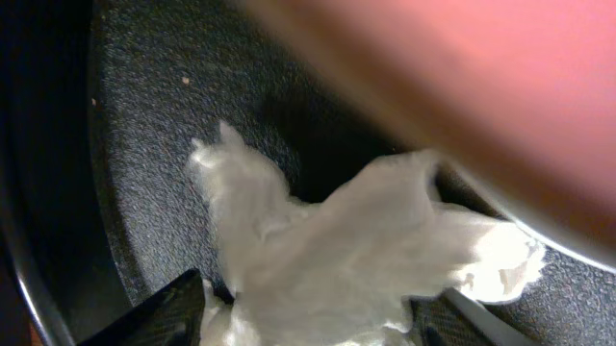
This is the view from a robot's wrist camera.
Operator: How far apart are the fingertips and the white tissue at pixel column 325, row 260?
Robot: About 0.7 inches.
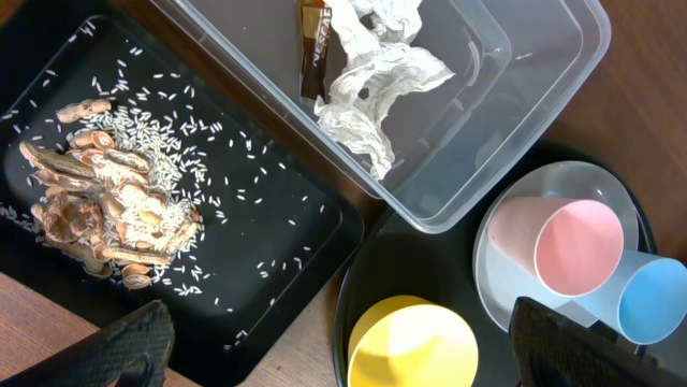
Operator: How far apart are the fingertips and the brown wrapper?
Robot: About 8.0 inches.
